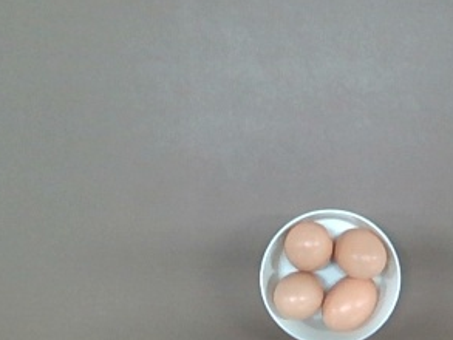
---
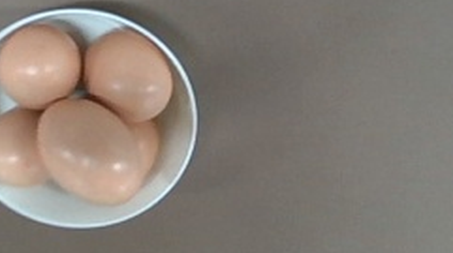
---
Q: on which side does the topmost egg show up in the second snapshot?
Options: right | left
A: left
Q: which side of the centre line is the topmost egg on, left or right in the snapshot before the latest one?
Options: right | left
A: right
